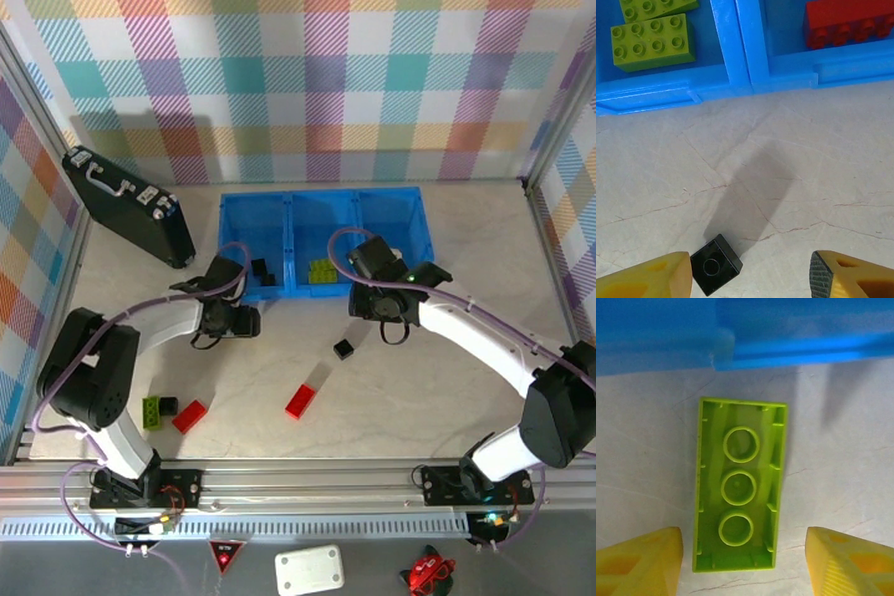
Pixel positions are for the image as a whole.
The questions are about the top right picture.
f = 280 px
Q1. What distance along the pointing axis separates the jaws from the small black lego at (x=716, y=264)? (Unit: cm)
A1. 8.5cm

Q2. Robot, how far forward along the gripper's axis is the red lego at (x=855, y=17) from your fingertips? (Unit: cm)
A2. 14.1cm

Q3. What's the lateral misalignment of the red lego at (x=855, y=17) relative to the jaws? (Unit: cm)
A3. Right 7.0cm

Q4. For alignment with the small black lego at (x=716, y=264), what lateral step should the arm take? (Unit: cm)
A4. Left 2.5cm

